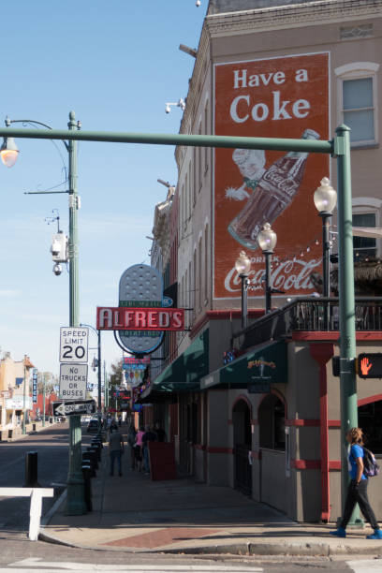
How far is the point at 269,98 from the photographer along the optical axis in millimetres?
22625

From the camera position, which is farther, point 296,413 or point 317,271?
point 317,271

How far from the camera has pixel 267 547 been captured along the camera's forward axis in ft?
39.0

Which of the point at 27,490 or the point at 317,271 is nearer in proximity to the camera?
the point at 27,490

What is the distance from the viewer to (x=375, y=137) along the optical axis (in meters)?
21.8

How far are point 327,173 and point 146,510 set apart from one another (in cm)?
1055

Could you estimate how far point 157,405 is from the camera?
178ft

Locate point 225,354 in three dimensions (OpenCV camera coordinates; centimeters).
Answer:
(90, 179, 2091)

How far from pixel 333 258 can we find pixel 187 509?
6284 millimetres

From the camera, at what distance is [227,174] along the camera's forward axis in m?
22.9

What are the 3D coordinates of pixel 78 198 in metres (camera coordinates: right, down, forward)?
(-2.46, -1.93, 17.30)

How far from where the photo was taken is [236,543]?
1209 cm

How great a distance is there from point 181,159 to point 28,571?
89.4 ft

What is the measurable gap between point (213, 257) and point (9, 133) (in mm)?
11240

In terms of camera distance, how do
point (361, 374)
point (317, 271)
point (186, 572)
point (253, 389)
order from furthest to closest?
point (317, 271) → point (253, 389) → point (361, 374) → point (186, 572)

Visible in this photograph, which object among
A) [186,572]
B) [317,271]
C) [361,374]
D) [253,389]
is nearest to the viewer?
[186,572]

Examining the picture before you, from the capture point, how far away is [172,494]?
67.8 ft

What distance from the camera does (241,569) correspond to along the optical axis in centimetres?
1071

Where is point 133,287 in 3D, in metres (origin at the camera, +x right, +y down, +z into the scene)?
(-2.24, 0.05, 30.92)

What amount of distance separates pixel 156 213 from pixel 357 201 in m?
30.3

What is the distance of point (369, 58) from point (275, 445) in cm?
1124

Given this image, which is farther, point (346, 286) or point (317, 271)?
point (317, 271)

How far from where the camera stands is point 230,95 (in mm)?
23047
